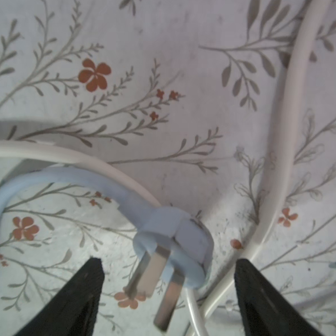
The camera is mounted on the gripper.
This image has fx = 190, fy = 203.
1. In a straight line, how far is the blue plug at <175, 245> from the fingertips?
2.7 centimeters.
